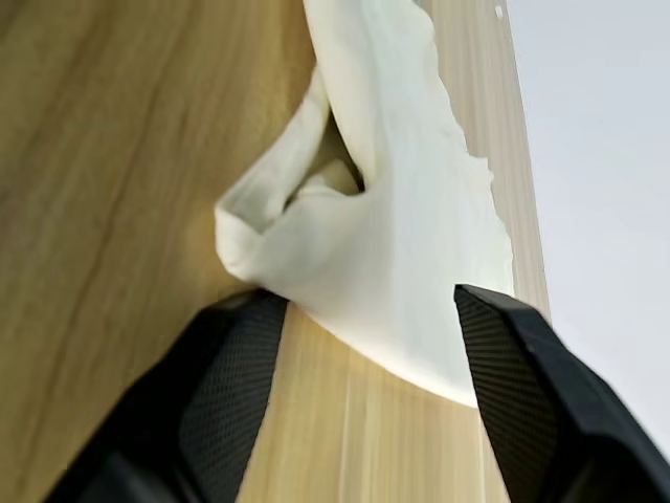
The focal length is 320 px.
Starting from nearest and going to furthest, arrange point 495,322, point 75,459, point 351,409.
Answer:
point 75,459 → point 495,322 → point 351,409

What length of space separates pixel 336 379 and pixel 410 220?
9.0cm

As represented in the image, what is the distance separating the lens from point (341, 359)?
12.4 centimetres

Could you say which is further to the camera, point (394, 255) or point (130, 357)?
point (394, 255)

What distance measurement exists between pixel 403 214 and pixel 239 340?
0.379 feet

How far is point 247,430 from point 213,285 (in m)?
0.04

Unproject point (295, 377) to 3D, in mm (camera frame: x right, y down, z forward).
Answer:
(-15, 37, 111)

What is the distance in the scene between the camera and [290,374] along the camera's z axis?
10.9cm

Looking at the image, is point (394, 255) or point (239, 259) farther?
point (394, 255)

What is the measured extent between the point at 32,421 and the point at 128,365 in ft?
0.08

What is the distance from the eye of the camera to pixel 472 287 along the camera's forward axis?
94 millimetres

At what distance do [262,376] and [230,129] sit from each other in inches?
3.28

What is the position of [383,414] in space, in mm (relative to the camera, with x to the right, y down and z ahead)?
(20, 66, 145)

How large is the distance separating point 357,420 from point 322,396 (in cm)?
2.3

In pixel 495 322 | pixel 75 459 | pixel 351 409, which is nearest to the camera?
pixel 75 459

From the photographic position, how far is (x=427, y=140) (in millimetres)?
199

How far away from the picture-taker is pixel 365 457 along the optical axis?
13.2 cm

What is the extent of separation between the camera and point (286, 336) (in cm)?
11.0

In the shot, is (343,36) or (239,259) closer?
(239,259)

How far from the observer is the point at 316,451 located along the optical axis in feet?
0.37

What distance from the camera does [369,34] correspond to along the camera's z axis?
14.5 cm

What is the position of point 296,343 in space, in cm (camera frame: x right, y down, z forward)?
(-1.5, 2.6, 11.4)

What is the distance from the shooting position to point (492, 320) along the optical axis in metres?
0.07
